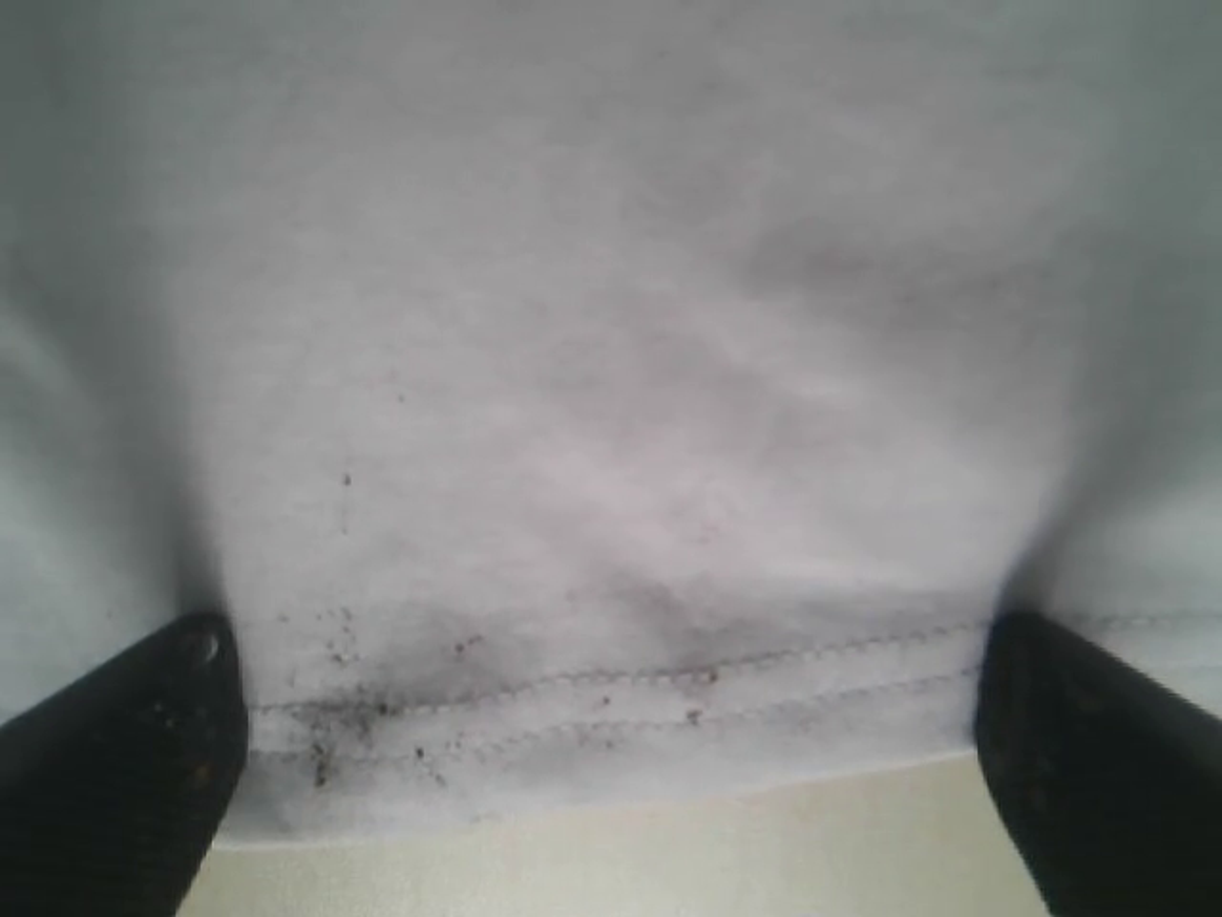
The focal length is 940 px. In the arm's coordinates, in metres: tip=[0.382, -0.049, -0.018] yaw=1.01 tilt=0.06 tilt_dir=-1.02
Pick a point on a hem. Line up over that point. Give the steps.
Hem: at (655, 713)
Spot straight below the gripper: (620, 671)
Gap right in the image: about 0.005 m
Gap up in the image: about -0.005 m
Image right, in the arm's axes = (cos(yaw), sin(yaw)) = (cos(1.01), sin(1.01)) = (0.532, 0.847)
Image up, in the arm's axes = (-sin(yaw), cos(yaw)) = (-0.847, 0.532)
Move = gap right * image right + gap up * image up = 0.005 * (0.532, 0.847) + (-0.005) * (-0.847, 0.532) = (0.007, 0.002) m
Target = tip + move = (0.382, -0.049) + (0.007, 0.002) = (0.389, -0.047) m
Length of the move = sqrt(0.007^2 + 0.002^2) = 0.007 m
Lined up already (within 0.02 m)? 0.007 < 0.02, so yes
